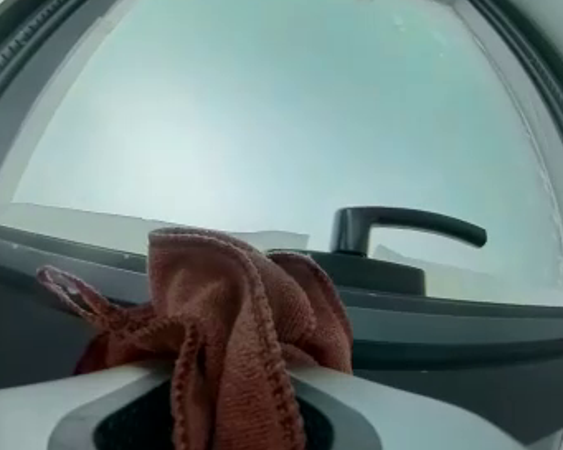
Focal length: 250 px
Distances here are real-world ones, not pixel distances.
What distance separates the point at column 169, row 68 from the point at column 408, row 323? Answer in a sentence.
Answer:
Taking depth into account, the point at column 169, row 68 and the point at column 408, row 323 are 34.6cm apart.
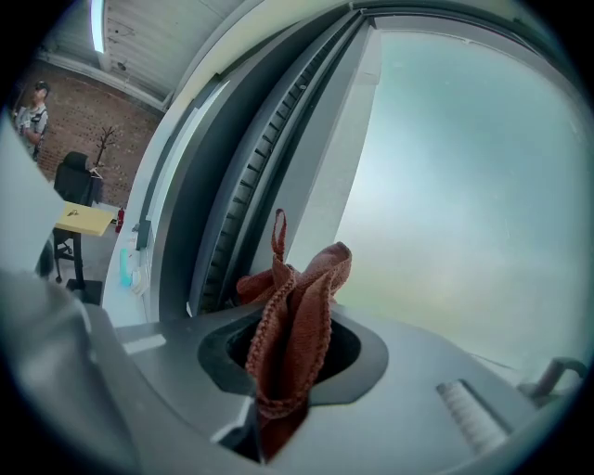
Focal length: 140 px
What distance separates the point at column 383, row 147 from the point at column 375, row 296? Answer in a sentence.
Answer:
Taking depth into account, the point at column 383, row 147 and the point at column 375, row 296 are 15.9cm apart.
